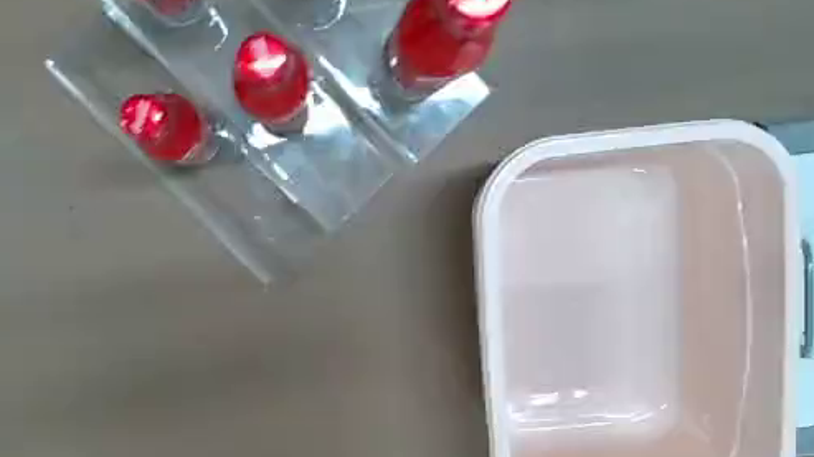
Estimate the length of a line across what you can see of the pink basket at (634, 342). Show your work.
Actual size ≈ 25.5 cm
Edge pixels: (481, 343), (800, 323)
Size in pixels = √((800 − 481)² + (343 − 323)²) = 320 px
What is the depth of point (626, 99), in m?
0.598
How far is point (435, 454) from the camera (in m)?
0.659
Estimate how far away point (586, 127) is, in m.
0.603
